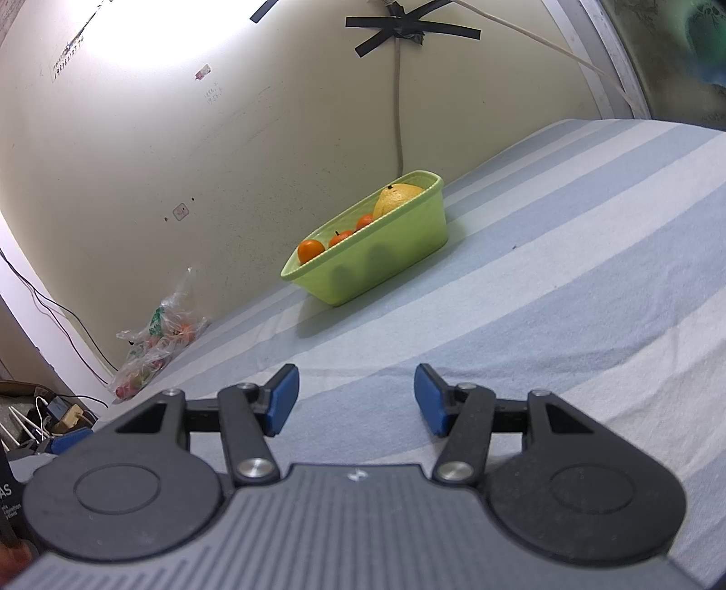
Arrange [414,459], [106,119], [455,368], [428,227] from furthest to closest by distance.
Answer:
[106,119], [428,227], [455,368], [414,459]

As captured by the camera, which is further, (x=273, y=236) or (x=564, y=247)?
(x=273, y=236)

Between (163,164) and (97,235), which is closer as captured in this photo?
(163,164)

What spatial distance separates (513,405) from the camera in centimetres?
8.5

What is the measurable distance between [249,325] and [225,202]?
0.231m

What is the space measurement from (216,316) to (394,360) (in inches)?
21.49

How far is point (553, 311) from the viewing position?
5.84 inches

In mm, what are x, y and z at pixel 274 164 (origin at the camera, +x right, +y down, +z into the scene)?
(-133, -207, 506)

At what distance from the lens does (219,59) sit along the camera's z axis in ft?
1.380

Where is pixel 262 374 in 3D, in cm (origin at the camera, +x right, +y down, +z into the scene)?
(-8.6, 7.3, 29.0)

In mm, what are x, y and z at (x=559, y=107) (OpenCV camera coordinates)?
(333, -306, 420)

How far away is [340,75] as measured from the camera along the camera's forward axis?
1.424ft

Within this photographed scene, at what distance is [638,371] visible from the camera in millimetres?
93

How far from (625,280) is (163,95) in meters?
0.668

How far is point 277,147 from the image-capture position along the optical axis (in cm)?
49.3

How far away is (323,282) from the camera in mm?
295

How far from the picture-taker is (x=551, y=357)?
129 mm

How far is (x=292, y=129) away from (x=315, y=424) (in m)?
0.449

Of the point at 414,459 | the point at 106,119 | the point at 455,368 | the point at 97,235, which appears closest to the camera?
the point at 414,459

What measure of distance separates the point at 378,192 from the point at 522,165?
18.7cm

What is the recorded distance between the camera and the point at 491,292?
0.194m

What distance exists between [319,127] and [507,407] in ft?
1.628

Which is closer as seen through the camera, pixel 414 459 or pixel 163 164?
pixel 414 459
